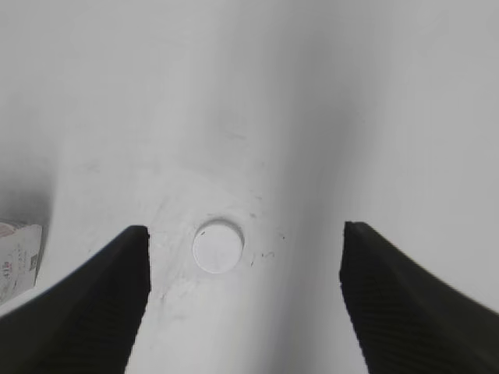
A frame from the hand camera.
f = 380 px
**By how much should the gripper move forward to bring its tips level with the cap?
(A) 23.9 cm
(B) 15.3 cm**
B

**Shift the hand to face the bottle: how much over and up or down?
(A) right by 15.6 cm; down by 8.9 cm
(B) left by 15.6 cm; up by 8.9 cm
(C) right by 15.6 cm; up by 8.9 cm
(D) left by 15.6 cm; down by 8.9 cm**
D

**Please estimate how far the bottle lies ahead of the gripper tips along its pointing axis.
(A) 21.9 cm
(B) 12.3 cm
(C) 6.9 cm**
B

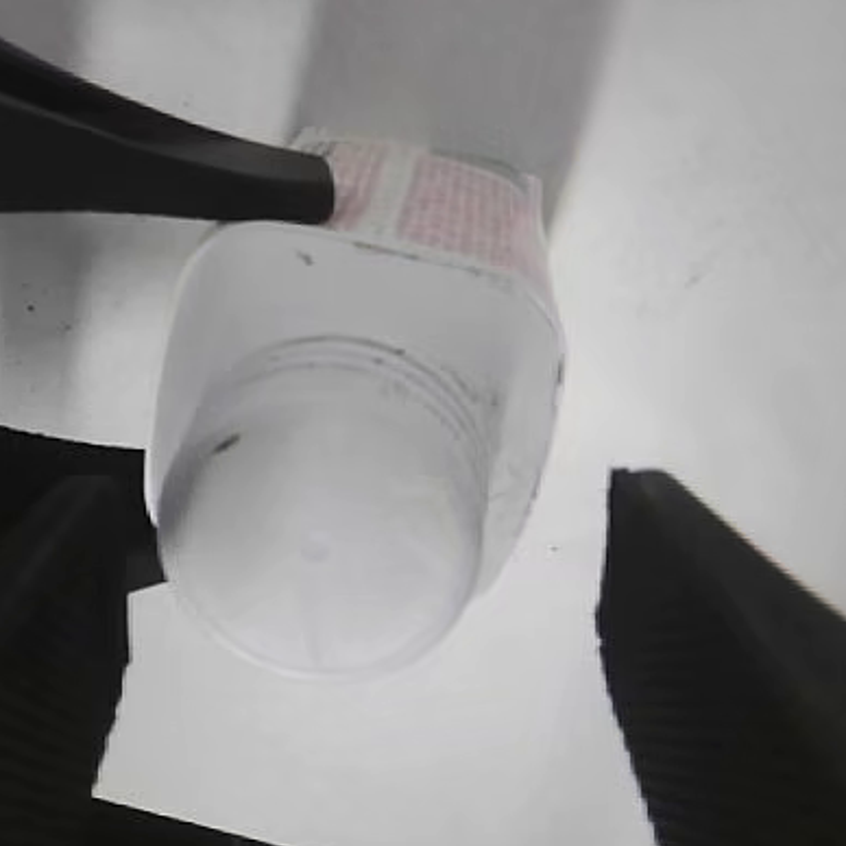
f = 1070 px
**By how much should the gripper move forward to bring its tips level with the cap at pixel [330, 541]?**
0.5 cm

